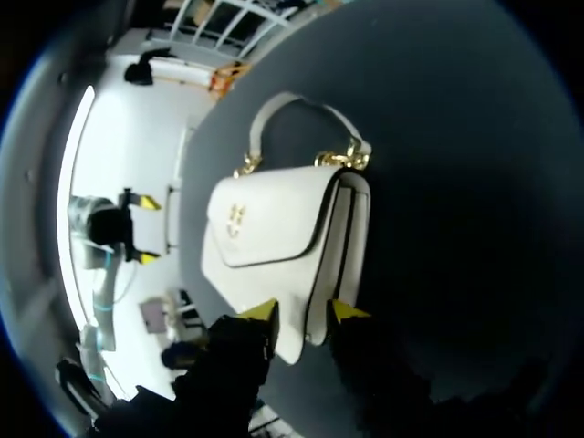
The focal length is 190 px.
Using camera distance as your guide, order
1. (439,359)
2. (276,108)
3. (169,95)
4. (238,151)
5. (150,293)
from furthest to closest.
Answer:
(150,293) → (169,95) → (238,151) → (276,108) → (439,359)

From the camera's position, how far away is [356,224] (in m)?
0.127

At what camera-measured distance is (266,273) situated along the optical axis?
0.427 feet

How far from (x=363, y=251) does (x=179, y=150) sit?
9.047 ft

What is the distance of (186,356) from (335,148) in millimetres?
2562

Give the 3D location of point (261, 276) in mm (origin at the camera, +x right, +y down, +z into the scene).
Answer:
(-27, 35, 135)

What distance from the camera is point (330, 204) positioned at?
0.104m

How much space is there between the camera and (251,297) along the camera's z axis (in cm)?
14.5

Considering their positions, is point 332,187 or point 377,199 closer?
point 332,187

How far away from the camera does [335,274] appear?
122 mm

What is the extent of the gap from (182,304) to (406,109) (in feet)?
9.636

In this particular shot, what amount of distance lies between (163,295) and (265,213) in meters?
3.070

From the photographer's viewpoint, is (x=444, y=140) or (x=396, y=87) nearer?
(x=444, y=140)

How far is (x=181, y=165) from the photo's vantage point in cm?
212.1

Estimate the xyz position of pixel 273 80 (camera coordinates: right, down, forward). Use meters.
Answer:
(-0.042, -0.232, 0.243)

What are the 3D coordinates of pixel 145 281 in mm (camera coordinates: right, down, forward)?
(-2189, 778, 2034)

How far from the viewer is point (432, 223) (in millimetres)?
101

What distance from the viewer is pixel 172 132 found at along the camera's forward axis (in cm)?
197.1

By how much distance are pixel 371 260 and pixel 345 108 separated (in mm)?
134

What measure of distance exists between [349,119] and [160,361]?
3935mm

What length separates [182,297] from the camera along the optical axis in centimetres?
222.0

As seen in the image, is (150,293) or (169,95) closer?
(169,95)

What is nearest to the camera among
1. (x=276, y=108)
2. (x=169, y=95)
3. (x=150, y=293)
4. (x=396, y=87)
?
(x=396, y=87)
